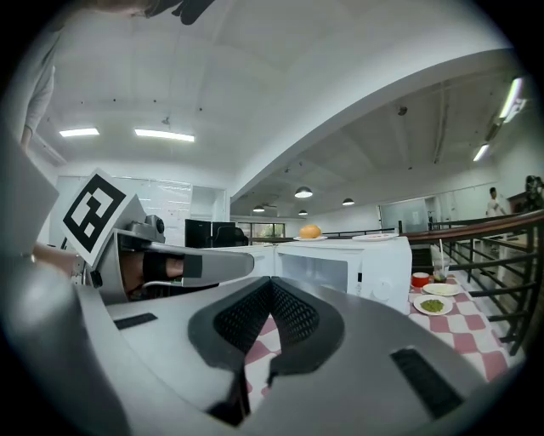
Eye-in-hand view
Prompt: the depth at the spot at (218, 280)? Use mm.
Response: 105

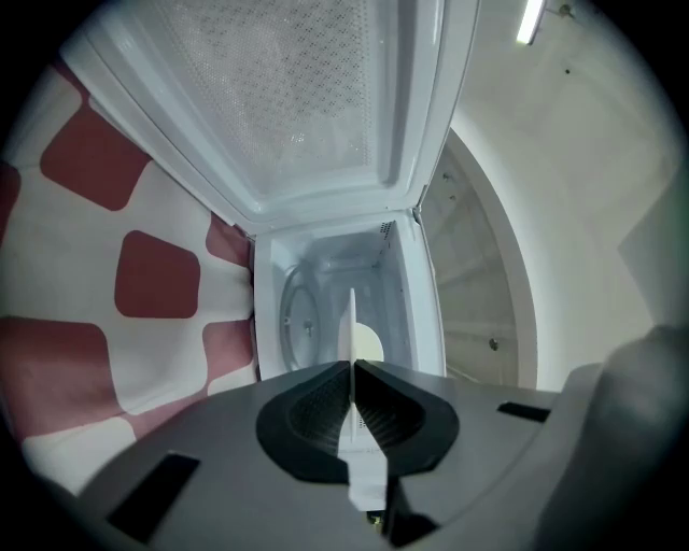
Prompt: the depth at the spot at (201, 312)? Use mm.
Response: 136

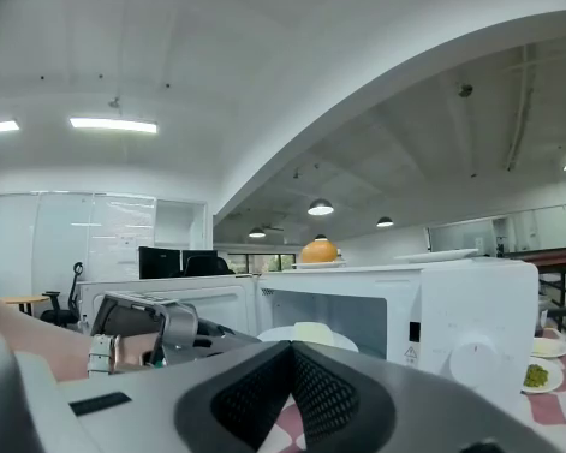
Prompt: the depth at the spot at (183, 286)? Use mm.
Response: 313

